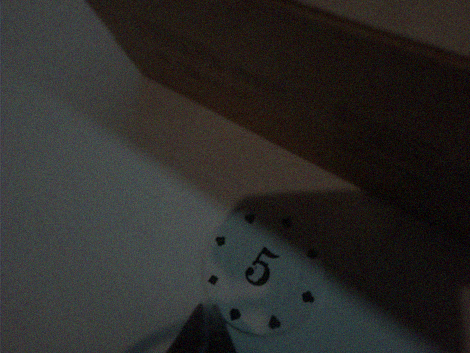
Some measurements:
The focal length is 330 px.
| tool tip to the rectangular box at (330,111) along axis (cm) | 0.8 |
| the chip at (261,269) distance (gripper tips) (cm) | 2.0 |
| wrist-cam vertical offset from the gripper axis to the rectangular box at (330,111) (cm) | 5.5 up |
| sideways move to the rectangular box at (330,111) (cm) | 2.9 right |
